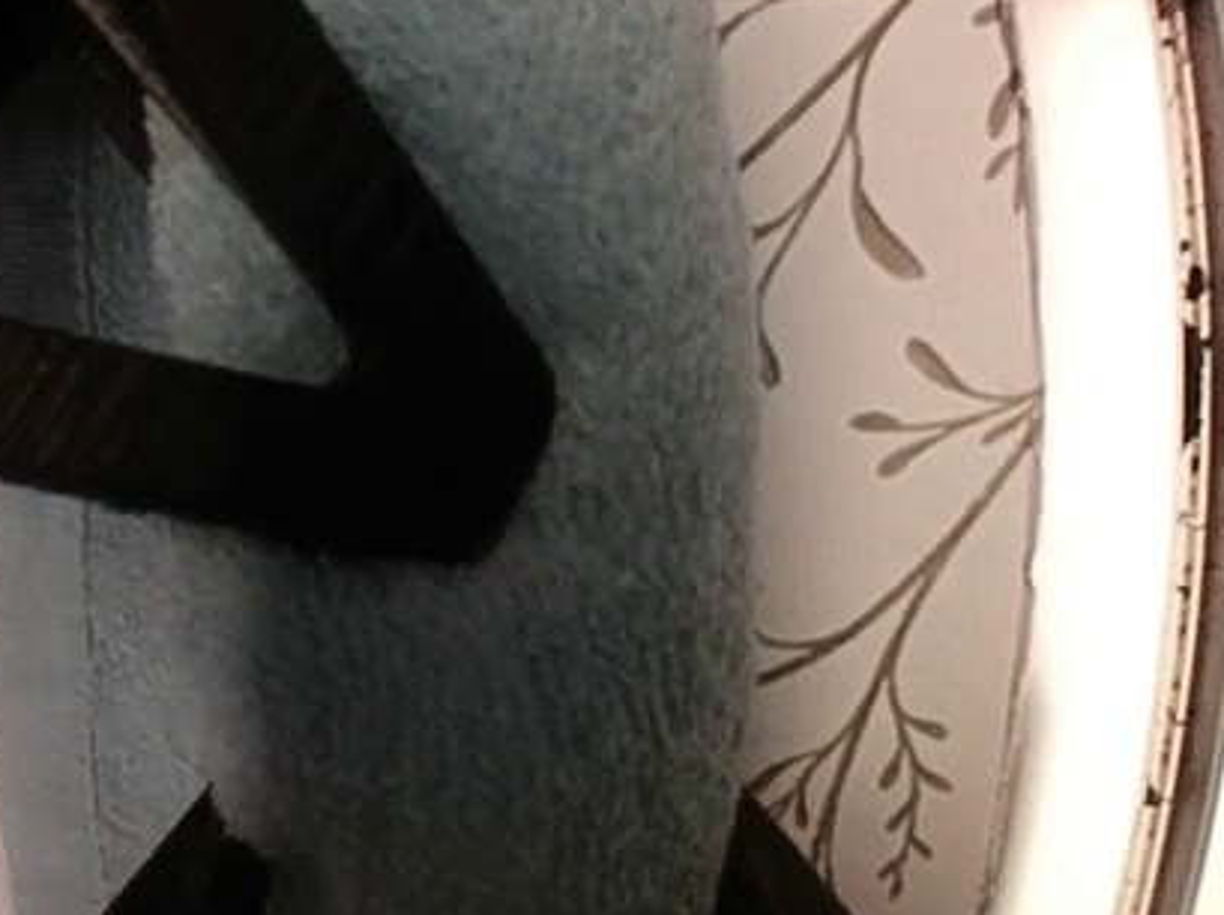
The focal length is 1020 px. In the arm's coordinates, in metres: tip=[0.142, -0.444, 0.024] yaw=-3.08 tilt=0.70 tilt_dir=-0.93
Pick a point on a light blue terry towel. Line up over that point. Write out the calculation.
Light blue terry towel: at (513, 593)
Going straight down, the gripper lands at: (475, 824)
Offset right in the image ≈ 0.011 m
Offset up in the image ≈ 0.027 m
Image right, in the arm's axes = (cos(yaw), sin(yaw)) = (cos(-3.08), sin(-3.08)) = (-0.998, -0.062)
Image up, in the arm's axes = (-sin(yaw), cos(yaw)) = (0.062, -0.998)
Move = offset right × image right + offset up × image up = 0.011 × (-0.998, -0.062) + 0.027 × (0.062, -0.998) = (-0.009, -0.028) m
New position = tip + move = (0.142, -0.444) + (-0.009, -0.028) = (0.133, -0.472) m
Length of the move = √((-0.009)² + (-0.028)²) = 0.029 m
Lined up already (within 0.02 m)? 0.029 ≥ 0.02, so no
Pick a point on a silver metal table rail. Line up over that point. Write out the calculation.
Silver metal table rail: at (1141, 204)
Going straight down, the gripper lands at: (475, 824)
Offset right in the image ≈ 0.068 m
Offset up in the image ≈ 0.062 m
Image right, in the arm's axes = (cos(yaw), sin(yaw)) = (cos(-3.08), sin(-3.08)) = (-0.998, -0.062)
Image up, in the arm's axes = (-sin(yaw), cos(yaw)) = (0.062, -0.998)
Move = offset right × image right + offset up × image up = 0.068 × (-0.998, -0.062) + 0.062 × (0.062, -0.998) = (-0.064, -0.066) m
New position = tip + move = (0.142, -0.444) + (-0.064, -0.066) = (0.078, -0.510) m
Length of the move = √((-0.064)² + (-0.066)²) = 0.092 m
Lined up already (within 0.02 m)? 0.092 ≥ 0.02, so no
